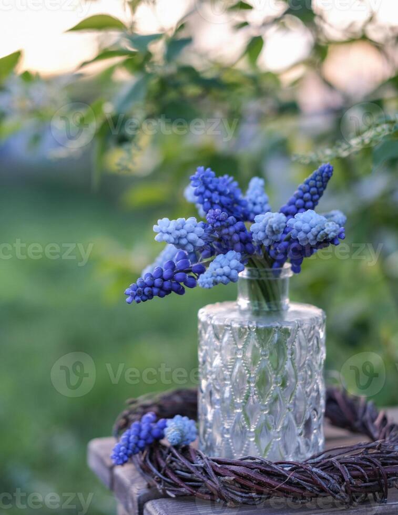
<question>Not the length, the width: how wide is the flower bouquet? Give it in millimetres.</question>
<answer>Maybe 119 millimetres.</answer>
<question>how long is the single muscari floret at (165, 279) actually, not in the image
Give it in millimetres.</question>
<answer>About 48 millimetres, I think.</answer>
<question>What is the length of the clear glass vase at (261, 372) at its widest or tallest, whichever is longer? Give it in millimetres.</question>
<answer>Estimated 118 millimetres.</answer>
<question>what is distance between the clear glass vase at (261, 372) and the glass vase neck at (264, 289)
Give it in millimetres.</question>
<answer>Around 53 millimetres.</answer>
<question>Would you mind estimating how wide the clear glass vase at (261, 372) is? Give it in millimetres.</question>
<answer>77 millimetres wide.</answer>
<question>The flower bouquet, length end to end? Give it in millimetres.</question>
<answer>Approximately 178 millimetres.</answer>
